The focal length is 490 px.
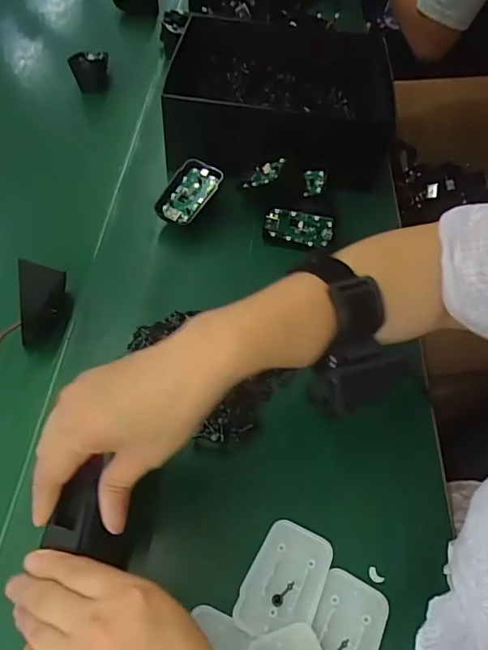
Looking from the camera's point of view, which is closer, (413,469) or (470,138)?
(413,469)

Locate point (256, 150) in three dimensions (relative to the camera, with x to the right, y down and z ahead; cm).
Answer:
(1.3, -17.4, 48.4)

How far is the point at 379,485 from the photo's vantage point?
354 millimetres

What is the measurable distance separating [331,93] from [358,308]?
402 millimetres

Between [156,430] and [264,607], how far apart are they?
0.135m

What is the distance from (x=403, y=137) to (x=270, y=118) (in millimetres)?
527

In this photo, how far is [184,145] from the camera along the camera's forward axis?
0.495m

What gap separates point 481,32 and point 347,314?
71.4 cm

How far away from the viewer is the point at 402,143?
0.887 metres

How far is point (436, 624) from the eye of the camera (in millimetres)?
223

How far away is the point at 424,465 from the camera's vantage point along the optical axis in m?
0.356

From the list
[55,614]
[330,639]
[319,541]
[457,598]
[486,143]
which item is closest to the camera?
[457,598]

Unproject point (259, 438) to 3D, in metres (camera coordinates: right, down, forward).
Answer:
(0.012, 0.085, 0.366)

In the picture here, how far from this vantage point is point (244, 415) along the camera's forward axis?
36.7cm

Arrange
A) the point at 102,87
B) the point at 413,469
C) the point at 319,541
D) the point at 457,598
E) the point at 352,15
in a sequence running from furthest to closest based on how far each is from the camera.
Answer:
1. the point at 352,15
2. the point at 102,87
3. the point at 413,469
4. the point at 319,541
5. the point at 457,598

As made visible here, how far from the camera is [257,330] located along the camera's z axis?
0.903 ft

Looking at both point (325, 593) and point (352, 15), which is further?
point (352, 15)

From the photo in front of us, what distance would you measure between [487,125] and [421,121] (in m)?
0.128

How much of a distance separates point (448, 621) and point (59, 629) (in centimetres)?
18.2

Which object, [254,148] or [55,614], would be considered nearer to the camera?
[55,614]

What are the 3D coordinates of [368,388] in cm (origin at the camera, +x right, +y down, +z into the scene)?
(7.9, 4.0, 30.9)

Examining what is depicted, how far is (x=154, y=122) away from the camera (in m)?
0.562

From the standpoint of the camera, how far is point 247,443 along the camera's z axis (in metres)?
0.364
